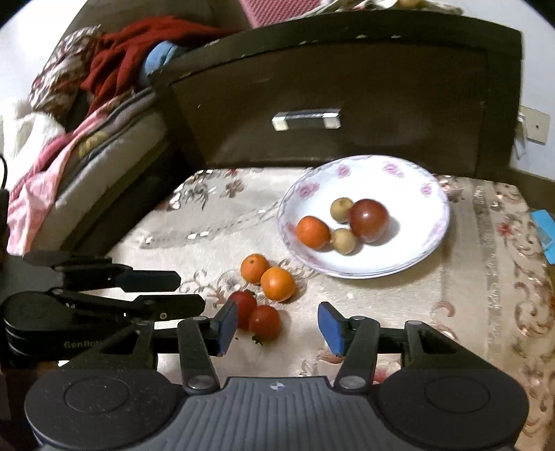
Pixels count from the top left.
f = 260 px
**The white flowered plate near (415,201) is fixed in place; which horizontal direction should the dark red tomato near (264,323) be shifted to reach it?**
right

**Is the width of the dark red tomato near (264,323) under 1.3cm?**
no

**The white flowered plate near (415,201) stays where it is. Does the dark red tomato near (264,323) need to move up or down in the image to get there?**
up

